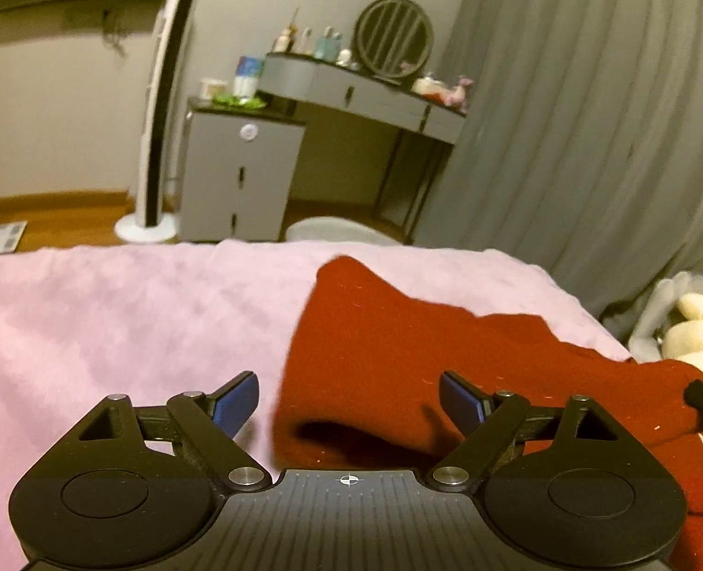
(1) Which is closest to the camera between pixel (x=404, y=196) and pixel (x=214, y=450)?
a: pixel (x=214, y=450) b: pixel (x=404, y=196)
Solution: a
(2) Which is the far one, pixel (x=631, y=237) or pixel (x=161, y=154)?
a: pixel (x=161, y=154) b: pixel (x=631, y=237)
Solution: a
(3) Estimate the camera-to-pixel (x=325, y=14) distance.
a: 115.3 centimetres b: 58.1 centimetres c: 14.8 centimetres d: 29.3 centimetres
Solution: a
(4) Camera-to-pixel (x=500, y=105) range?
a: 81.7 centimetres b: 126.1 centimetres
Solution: b
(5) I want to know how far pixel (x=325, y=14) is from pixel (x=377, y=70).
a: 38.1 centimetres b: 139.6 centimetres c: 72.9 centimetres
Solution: a
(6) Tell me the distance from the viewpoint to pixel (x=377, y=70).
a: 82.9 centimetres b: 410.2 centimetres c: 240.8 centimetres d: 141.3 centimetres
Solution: d
